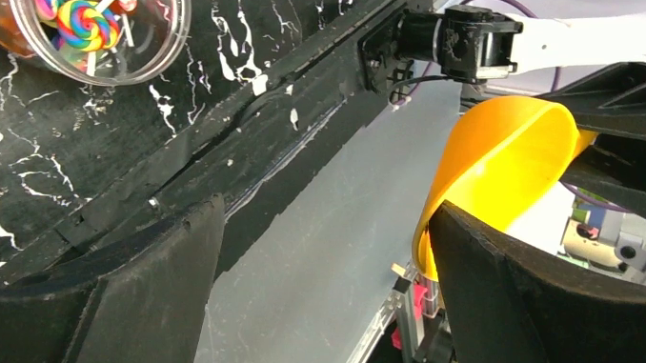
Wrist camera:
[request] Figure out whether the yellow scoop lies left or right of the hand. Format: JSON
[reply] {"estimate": "right"}
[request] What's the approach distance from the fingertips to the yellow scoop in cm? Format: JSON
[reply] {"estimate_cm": 1.5}
